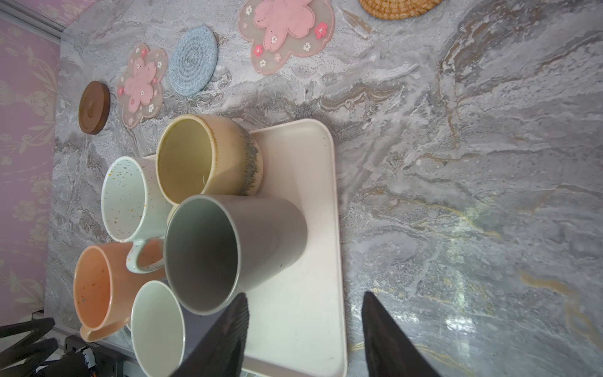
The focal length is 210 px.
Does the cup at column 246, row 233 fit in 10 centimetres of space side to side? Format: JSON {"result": true}
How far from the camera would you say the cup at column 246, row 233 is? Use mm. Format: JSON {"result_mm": 149}
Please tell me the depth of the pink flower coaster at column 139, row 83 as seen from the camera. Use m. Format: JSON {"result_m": 0.406}
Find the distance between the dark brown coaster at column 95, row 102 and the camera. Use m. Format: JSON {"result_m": 0.460}
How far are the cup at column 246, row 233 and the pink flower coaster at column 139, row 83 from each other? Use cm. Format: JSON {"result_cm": 43.3}
